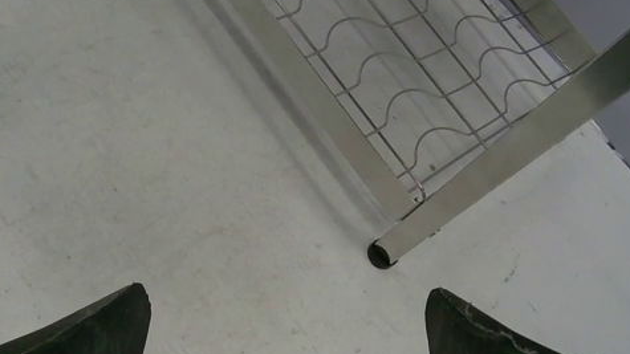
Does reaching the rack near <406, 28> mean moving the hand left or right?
Right, no doubt.
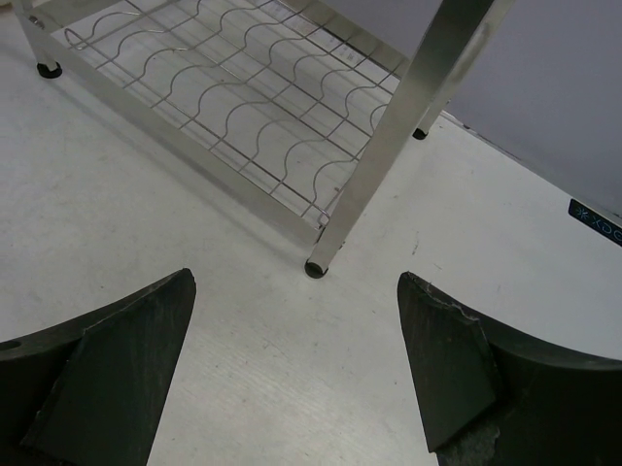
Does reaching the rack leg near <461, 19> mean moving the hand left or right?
Right, no doubt.
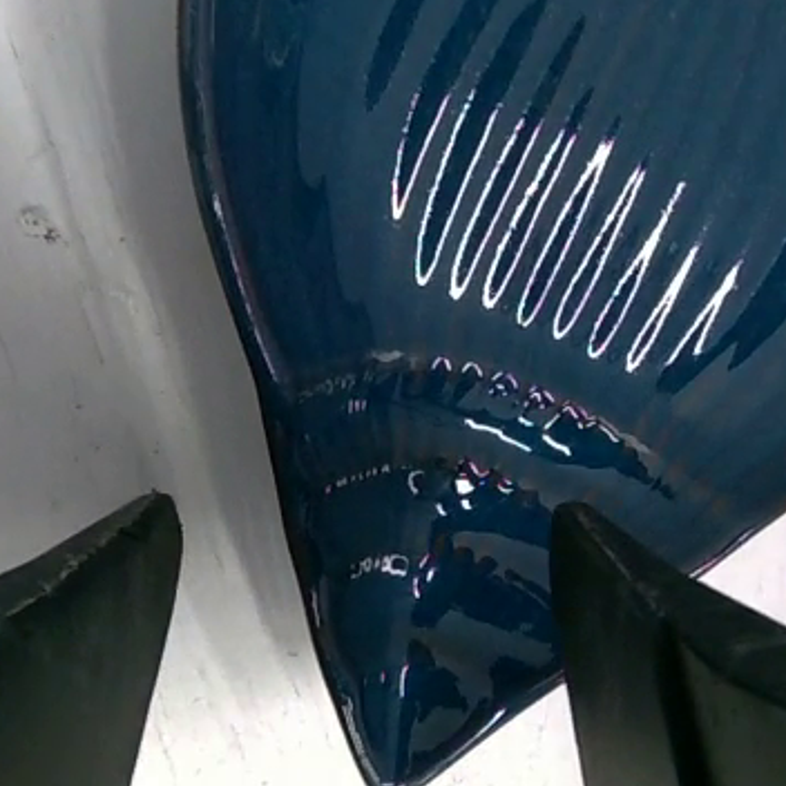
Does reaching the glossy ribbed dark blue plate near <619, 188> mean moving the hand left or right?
Right, no doubt.
